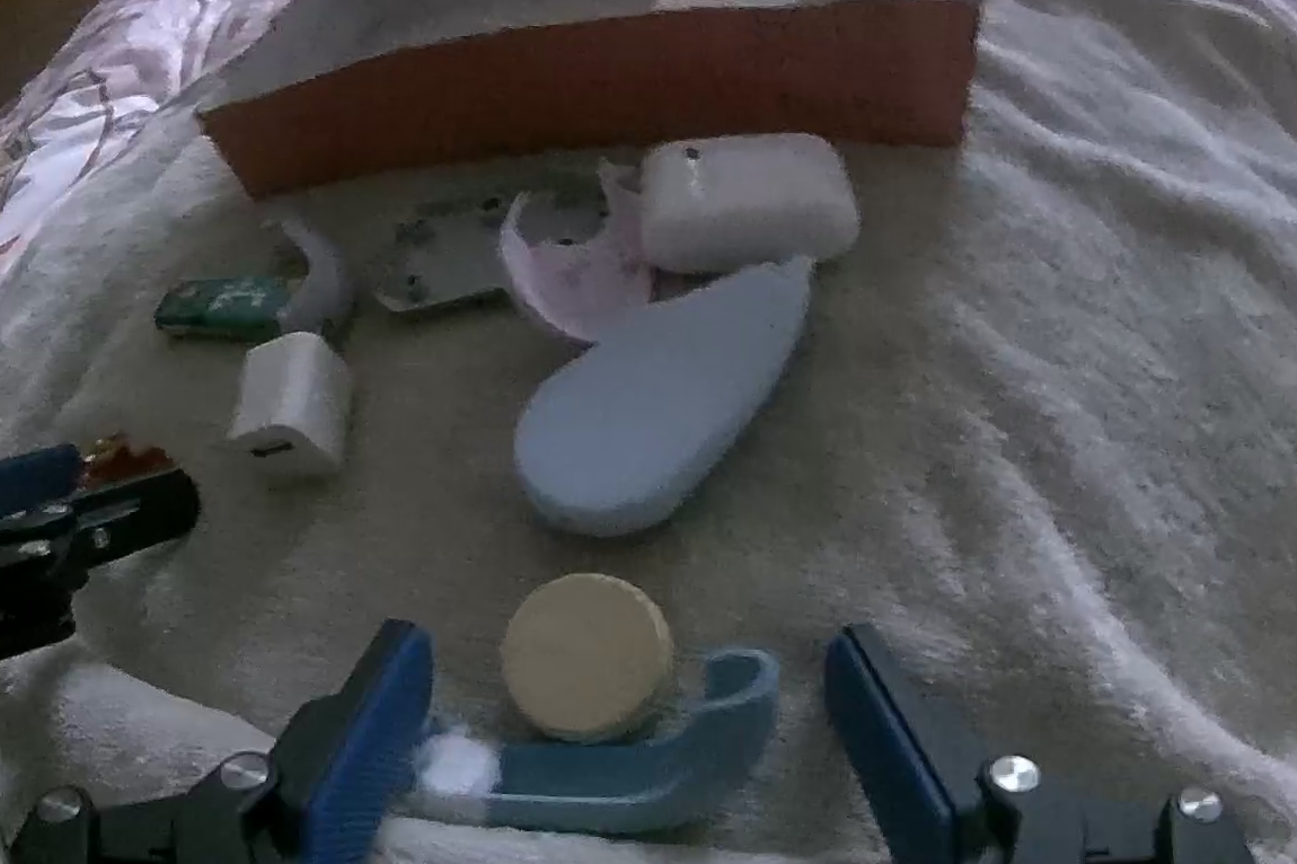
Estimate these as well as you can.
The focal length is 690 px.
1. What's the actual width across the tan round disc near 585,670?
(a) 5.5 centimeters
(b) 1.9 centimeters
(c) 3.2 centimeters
c
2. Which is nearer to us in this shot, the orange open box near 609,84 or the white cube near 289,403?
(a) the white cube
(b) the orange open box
a
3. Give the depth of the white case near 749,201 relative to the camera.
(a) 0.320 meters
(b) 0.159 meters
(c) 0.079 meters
b
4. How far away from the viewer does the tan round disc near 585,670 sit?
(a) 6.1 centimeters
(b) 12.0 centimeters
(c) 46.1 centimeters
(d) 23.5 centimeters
b
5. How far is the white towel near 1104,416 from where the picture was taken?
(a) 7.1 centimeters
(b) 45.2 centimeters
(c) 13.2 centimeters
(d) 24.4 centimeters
c
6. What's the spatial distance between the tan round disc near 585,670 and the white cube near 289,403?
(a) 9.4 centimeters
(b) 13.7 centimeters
a
